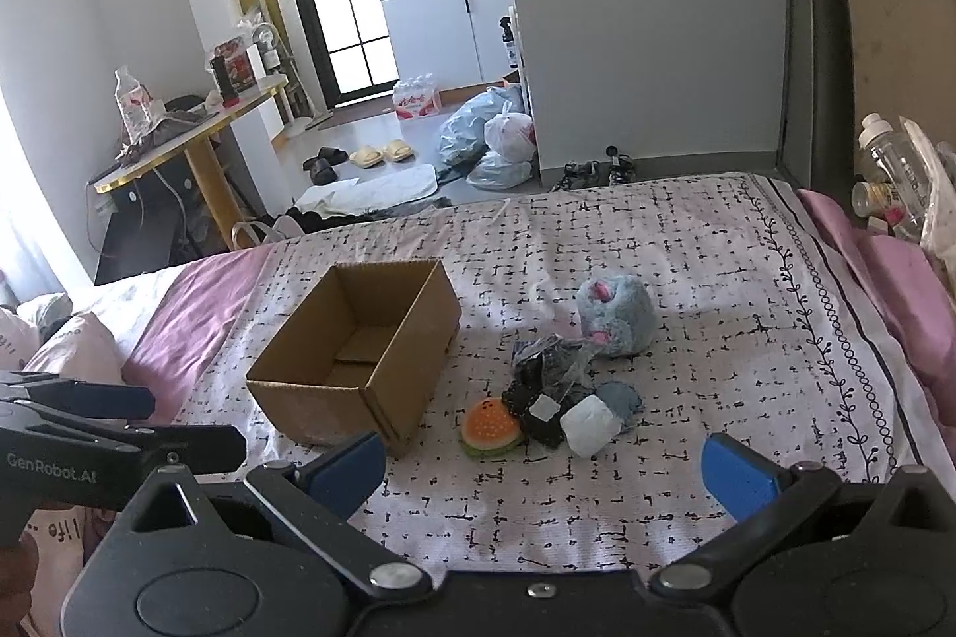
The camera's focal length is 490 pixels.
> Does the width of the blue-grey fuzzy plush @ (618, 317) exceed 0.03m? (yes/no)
yes
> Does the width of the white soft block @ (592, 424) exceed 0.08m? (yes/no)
no
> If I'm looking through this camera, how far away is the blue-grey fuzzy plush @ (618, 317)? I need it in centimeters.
about 48.5cm
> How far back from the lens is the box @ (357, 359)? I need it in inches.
about 21.7in
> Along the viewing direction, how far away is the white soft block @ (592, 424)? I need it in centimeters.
about 40.2cm
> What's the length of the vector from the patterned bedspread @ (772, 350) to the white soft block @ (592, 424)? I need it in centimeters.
about 22.4cm
